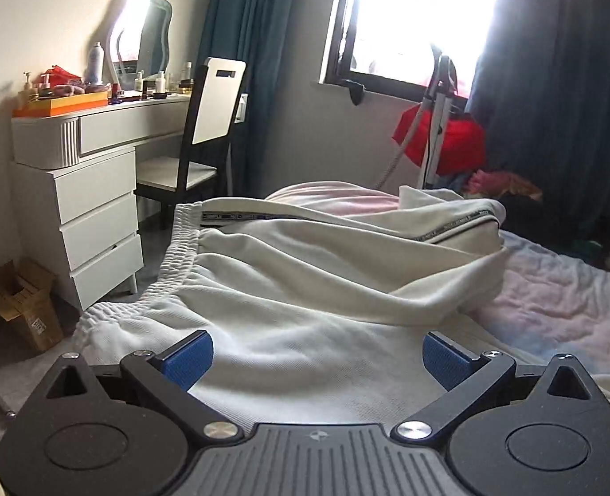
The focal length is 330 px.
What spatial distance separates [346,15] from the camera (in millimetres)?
1547

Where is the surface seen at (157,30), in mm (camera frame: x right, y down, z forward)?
(-744, -1082, 1260)

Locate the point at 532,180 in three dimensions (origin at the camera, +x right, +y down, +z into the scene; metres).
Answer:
(1.183, -0.362, 1.403)

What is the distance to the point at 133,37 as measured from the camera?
1137 millimetres

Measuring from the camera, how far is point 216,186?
1.59 metres

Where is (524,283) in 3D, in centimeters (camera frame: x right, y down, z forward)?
(41.6, 6.6, 52.4)

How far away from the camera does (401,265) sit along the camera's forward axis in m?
0.41

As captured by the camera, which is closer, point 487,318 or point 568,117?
point 487,318

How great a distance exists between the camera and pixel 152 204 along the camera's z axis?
174.8cm

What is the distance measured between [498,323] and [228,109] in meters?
1.34

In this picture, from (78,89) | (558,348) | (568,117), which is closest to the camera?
(558,348)

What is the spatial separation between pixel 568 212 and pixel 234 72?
1.80 m

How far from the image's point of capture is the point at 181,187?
49.41 inches

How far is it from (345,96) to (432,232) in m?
1.45

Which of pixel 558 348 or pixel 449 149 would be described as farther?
pixel 449 149

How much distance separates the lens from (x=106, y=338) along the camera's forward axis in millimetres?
248

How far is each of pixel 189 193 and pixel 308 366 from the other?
1.22 meters

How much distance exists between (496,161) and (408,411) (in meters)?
1.54

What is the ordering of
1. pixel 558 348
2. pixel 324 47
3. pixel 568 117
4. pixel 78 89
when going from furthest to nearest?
pixel 324 47 → pixel 568 117 → pixel 78 89 → pixel 558 348

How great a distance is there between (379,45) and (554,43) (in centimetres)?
98.9

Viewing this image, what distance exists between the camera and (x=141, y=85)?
1.25 m

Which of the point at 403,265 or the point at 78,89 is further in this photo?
the point at 78,89

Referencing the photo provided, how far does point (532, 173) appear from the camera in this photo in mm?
1396
